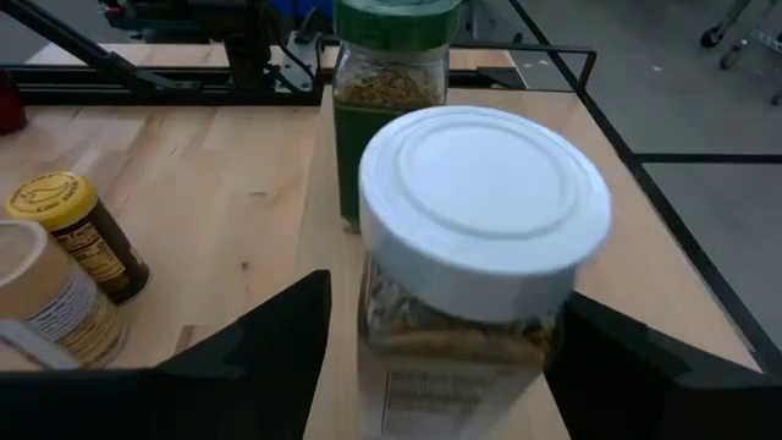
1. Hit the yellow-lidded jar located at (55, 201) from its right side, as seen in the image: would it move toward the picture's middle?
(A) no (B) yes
A
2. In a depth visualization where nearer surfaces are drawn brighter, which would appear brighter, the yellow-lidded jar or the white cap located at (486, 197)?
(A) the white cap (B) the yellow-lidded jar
A
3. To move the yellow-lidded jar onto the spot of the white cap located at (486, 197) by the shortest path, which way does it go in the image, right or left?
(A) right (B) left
A
